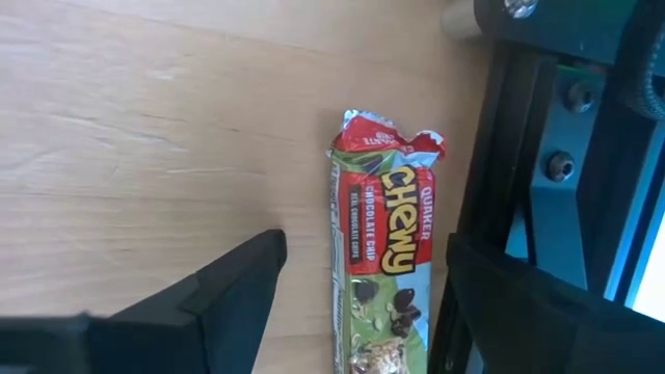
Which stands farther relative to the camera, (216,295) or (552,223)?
(552,223)

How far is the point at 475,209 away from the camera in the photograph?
0.352ft

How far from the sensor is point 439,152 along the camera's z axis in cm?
10.1

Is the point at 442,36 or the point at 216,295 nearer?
the point at 216,295

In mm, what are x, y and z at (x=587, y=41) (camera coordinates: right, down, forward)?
(68, -39, 88)

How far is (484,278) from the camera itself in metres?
0.081

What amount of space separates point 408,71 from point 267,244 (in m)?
0.063

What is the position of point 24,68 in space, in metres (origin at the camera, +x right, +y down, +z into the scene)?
(-0.070, -0.027, 0.075)

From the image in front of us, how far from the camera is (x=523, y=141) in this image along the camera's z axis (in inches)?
3.73

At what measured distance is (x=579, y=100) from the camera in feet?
0.298

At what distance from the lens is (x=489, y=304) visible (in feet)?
0.260

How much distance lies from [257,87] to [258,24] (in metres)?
0.016

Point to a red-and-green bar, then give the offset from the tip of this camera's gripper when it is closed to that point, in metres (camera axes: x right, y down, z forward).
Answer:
(379, 229), offset (0.003, -0.006, -0.010)

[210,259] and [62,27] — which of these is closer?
[62,27]

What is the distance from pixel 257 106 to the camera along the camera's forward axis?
89mm

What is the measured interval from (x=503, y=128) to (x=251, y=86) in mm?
74

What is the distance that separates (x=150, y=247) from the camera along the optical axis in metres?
0.091

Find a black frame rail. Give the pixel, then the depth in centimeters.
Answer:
(521, 145), 9.5 centimeters

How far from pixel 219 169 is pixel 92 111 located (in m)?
0.032
